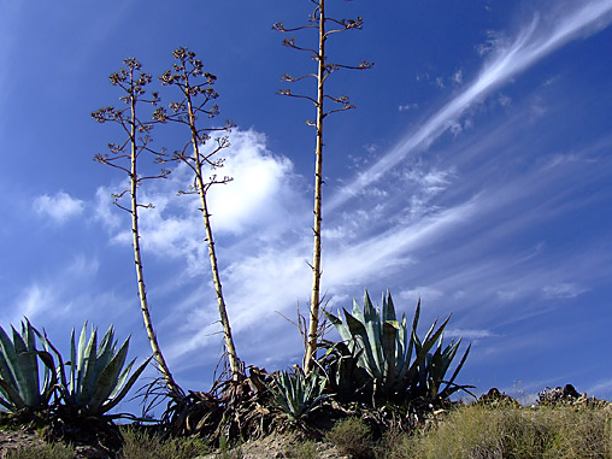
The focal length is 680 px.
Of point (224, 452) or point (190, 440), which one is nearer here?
point (224, 452)

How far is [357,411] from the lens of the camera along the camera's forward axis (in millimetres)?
10384

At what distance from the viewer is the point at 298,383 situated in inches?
409

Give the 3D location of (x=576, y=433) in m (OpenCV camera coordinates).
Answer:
(2.79, 2.11, 6.89)

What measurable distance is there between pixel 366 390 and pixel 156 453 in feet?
12.7

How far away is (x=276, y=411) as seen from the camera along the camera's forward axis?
1095 centimetres

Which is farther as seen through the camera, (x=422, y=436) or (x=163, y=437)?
(x=163, y=437)

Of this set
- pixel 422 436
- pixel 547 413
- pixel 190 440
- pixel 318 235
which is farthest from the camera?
pixel 318 235

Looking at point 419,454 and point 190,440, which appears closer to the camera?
point 419,454

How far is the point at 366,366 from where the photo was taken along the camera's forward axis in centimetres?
1081

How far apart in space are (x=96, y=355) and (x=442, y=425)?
6111 millimetres

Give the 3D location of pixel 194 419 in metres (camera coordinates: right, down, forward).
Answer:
(-1.93, 3.33, 11.99)

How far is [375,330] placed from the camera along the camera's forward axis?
10.8 metres

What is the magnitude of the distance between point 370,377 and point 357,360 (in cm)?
35

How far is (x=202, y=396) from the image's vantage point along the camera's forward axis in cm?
1230

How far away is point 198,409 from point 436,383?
4199 millimetres

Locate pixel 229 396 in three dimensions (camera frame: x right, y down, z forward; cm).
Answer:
(-132, 293, 1195)

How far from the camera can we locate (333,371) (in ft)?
36.4

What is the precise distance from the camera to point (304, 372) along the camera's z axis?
11574mm

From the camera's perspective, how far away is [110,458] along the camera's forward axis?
9.94 meters

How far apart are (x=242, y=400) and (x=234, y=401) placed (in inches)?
6.0

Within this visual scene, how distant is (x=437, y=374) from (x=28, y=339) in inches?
262

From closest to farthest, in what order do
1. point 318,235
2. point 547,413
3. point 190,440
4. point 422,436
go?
1. point 547,413
2. point 422,436
3. point 190,440
4. point 318,235
